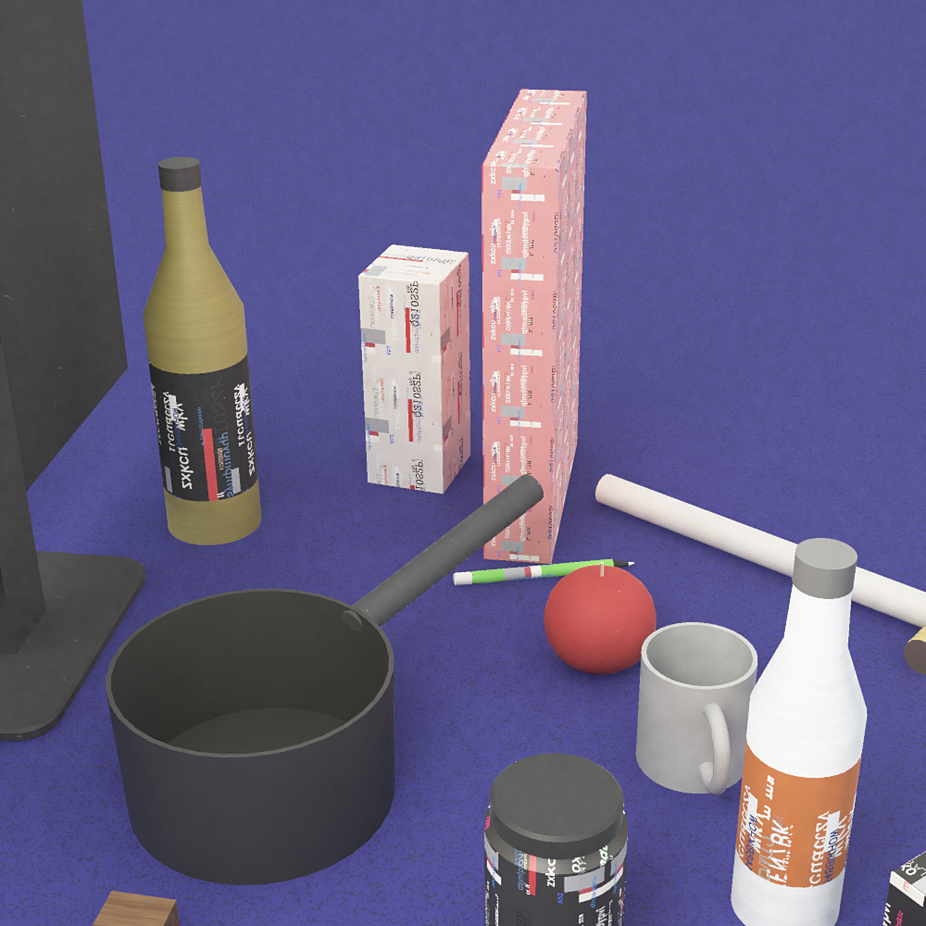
Query: Depth-wise, the mug at pixel column 694, row 715 or the jar at pixel column 555, row 844: which comes first? Return JSON.
Result: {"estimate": "jar"}
Query: Need the farther of the bottle at pixel column 802, row 754 and the pot at pixel column 269, row 701 from the camera. Return JSON.
Result: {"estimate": "pot"}
Query: Along the viewing direction, how far away is point column 742, row 158 in inches? Return JSON.
Result: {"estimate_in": 83.3}
Query: The pot at pixel column 269, row 701 and the mug at pixel column 694, row 715: distance in inches? Return JSON.
Result: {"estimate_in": 11.3}
Query: Is it the case that point column 280, row 198 lies farther from the camera than point column 631, row 706? Return JSON.
Result: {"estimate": true}
Query: Report the depth value at point column 69, row 8. (Unit: inches) Return JSON.
Result: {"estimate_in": 45.5}
